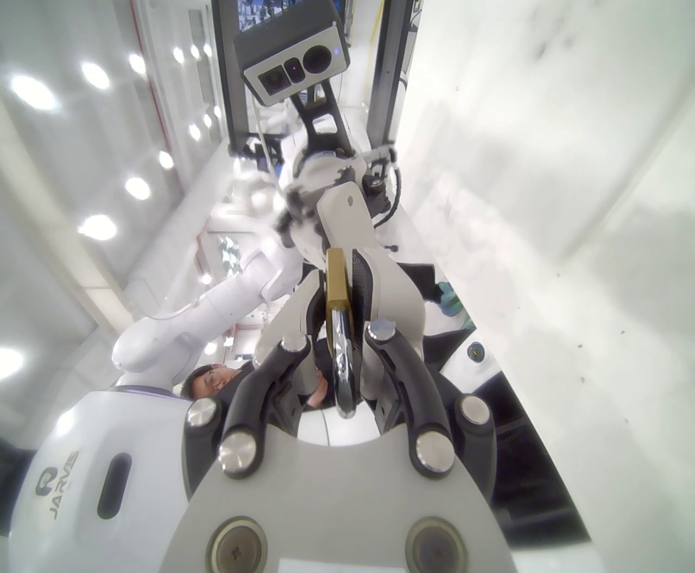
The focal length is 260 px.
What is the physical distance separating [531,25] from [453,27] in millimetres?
142

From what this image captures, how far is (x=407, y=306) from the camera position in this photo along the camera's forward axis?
10.5cm

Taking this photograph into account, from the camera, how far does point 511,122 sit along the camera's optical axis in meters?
0.21

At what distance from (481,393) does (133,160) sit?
5.11 metres

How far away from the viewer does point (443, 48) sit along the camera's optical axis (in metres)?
0.31

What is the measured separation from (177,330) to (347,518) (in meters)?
0.54

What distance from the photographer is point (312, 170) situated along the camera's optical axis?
21.1cm

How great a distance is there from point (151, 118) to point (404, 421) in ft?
17.96

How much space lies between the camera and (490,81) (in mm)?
232

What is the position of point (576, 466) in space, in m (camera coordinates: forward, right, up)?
(0.159, 0.155, -0.127)

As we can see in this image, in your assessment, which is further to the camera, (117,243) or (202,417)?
(117,243)

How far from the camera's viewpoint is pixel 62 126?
9.060 feet

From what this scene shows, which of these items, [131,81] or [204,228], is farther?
[204,228]

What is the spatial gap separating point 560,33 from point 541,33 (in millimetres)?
21

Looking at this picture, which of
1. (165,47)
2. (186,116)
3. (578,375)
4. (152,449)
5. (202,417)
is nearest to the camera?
(202,417)

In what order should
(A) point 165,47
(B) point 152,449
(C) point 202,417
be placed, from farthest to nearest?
(A) point 165,47 > (B) point 152,449 > (C) point 202,417

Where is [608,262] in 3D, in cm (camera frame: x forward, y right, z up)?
(14.4, 15.6, 0.8)

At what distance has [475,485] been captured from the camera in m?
0.06

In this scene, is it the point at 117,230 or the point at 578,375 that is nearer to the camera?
the point at 578,375

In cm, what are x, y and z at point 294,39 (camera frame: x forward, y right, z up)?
(14.5, -2.8, 13.7)

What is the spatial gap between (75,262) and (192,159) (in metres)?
2.63

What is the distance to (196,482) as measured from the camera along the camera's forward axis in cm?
5.9

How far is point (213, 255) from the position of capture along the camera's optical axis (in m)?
4.98
